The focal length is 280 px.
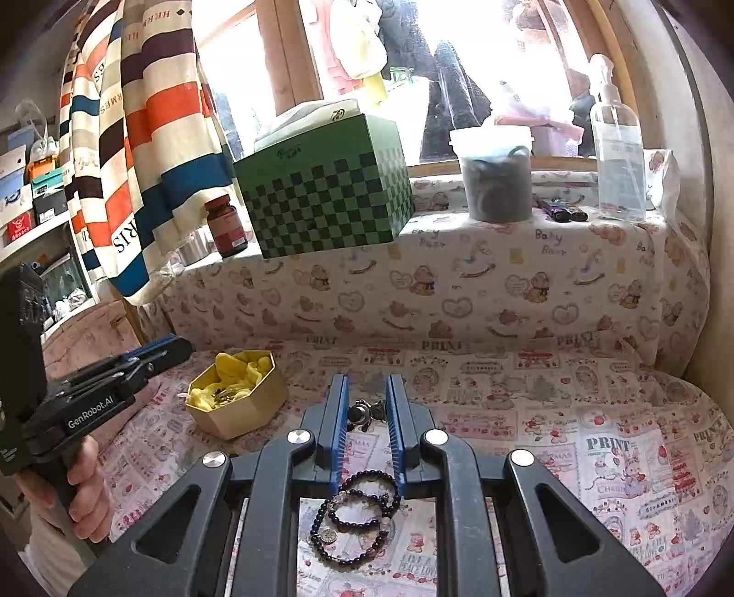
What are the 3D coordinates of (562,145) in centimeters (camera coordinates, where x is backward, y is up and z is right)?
(-32.7, 27.7, 32.9)

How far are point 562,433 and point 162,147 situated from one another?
23.84 inches

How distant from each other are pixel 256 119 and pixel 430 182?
1.294ft

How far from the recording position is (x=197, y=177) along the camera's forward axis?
1.145 feet

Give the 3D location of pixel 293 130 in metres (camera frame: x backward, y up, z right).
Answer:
(-0.266, 0.204, -0.083)

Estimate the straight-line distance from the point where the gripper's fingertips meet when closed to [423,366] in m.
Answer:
0.18

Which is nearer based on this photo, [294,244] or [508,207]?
[508,207]

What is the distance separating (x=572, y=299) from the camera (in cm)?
25.4

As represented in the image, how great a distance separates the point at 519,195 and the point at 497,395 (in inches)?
8.05

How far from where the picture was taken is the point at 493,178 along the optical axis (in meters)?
0.24

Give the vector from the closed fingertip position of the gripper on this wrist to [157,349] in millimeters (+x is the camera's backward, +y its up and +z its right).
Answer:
(-27, 9, -148)

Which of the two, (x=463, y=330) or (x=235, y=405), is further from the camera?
(x=463, y=330)

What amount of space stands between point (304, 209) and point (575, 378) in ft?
1.10

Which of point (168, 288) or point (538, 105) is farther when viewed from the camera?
point (168, 288)

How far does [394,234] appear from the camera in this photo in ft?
0.92

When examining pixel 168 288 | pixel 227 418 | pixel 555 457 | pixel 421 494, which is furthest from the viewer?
pixel 168 288

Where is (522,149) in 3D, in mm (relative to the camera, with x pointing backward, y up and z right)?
(-218, 162, 157)

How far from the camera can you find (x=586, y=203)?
27.4 cm

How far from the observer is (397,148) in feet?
0.99

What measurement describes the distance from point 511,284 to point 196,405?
0.37m

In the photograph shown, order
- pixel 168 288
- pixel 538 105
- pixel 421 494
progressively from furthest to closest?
1. pixel 168 288
2. pixel 538 105
3. pixel 421 494

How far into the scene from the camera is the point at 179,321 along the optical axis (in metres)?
0.53

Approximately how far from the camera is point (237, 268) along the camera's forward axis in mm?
401

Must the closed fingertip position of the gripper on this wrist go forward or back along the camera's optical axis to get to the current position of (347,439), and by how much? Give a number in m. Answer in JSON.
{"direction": "forward", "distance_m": 0.110}

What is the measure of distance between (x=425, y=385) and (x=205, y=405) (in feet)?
0.78

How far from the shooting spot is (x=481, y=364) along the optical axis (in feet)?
0.91

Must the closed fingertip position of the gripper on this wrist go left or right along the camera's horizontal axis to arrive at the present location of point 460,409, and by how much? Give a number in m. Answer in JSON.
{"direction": "right", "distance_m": 0.085}
